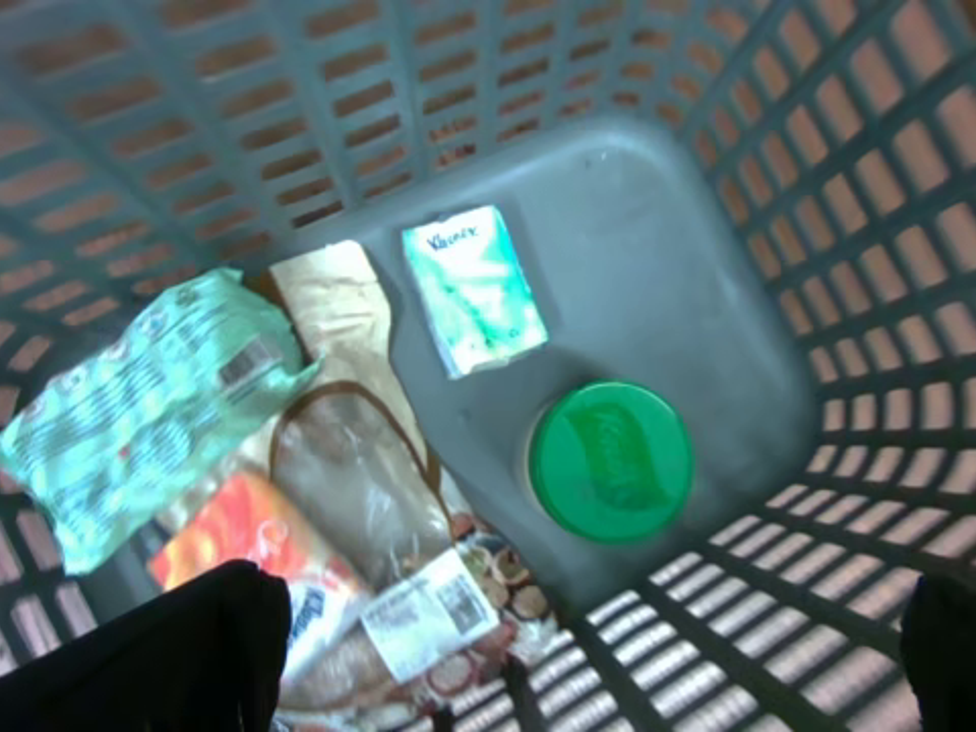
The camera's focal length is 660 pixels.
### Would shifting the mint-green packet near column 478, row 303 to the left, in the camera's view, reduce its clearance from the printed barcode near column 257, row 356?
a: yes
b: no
a

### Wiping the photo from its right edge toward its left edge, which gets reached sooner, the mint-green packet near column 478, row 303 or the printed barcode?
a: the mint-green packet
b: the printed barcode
a

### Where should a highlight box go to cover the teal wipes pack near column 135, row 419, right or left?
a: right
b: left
b

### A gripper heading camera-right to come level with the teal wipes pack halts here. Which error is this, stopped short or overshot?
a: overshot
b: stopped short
a

